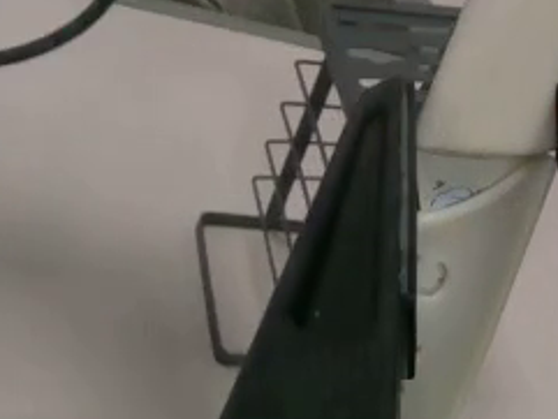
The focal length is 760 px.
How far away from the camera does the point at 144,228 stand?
545mm

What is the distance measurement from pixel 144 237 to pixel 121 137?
9.9 cm

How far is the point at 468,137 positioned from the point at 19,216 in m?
0.448

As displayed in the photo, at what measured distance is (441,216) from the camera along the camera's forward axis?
0.350 ft

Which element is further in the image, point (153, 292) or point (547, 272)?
point (547, 272)

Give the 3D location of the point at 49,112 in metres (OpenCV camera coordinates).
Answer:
(-0.163, -0.073, 0.590)

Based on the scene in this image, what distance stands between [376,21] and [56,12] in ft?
1.175

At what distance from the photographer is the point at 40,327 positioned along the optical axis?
464 mm

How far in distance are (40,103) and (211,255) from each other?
0.174 metres

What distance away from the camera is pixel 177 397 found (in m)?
0.464

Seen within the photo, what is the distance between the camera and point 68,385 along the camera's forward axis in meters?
0.447

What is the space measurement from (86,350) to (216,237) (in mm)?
132

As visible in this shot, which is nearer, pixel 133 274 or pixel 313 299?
pixel 313 299

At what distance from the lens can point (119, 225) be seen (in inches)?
21.21

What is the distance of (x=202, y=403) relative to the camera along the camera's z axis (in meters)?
0.468

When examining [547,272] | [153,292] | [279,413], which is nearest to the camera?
[279,413]

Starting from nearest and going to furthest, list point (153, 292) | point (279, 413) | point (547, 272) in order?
point (279, 413) → point (153, 292) → point (547, 272)

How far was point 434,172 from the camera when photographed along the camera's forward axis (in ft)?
0.348

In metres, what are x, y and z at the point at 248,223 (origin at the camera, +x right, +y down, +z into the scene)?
(-0.020, 0.010, 0.585)

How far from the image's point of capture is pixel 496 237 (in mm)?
109

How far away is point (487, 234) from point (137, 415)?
1.220 ft

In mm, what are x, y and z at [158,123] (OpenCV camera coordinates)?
(-93, -69, 629)
